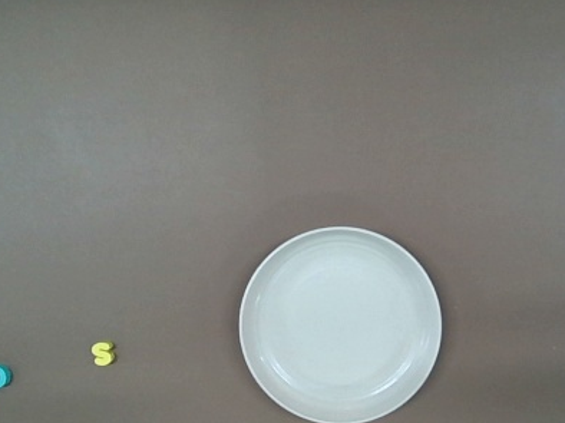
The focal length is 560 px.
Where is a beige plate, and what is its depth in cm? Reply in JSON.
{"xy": [340, 326], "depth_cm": 56.1}
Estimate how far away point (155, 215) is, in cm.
56.0
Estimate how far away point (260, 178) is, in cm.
55.0
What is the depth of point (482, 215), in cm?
54.4
